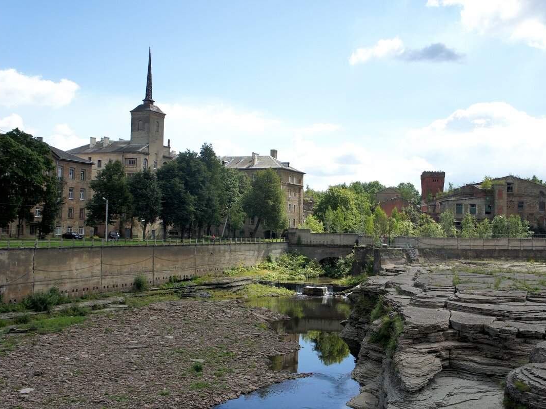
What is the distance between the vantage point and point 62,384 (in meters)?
22.6

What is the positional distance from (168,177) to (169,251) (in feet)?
46.4

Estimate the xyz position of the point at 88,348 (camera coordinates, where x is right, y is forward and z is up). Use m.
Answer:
(-9.73, 27.89, -7.60)

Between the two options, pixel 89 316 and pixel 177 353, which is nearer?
pixel 177 353

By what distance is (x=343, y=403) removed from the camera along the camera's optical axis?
2302cm

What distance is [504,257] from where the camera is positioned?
61.1 metres

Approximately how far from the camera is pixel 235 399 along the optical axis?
2301 cm

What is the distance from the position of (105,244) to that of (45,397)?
2697cm

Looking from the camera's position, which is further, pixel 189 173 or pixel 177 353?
pixel 189 173

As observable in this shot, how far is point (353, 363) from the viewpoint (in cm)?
3050

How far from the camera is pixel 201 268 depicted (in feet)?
193

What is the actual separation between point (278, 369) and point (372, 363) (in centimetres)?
535

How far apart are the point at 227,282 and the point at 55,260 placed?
19.5 meters

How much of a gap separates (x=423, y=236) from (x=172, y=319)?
44894mm

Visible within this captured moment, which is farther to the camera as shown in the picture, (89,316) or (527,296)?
(89,316)

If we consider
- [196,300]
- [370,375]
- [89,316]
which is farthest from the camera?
[196,300]

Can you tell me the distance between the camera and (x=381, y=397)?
806 inches

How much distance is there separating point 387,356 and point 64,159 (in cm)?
5749

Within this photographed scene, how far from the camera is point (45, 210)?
54182 mm

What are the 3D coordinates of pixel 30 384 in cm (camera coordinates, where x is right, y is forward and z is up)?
(-1022, 2236, -759)

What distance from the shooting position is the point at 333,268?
71.4 meters

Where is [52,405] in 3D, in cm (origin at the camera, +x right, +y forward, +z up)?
(-853, 2049, -778)

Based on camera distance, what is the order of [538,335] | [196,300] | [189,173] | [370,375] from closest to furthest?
1. [538,335]
2. [370,375]
3. [196,300]
4. [189,173]
